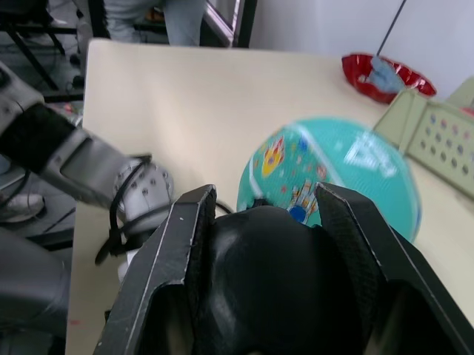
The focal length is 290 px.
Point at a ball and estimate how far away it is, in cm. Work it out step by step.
Pixel: (324, 149)
Endpoints: (249, 160), (415, 186)
Size in pixels = √((415 − 249)² + (186 − 160)²) = 168 px
Physical size ≈ 14.2 cm
Distance = focal length × physical size ÷ size in pixels = 290 × 14.2 ÷ 168 = 24.5 cm
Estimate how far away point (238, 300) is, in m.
0.063
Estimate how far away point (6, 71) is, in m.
0.243
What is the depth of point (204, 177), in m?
0.403
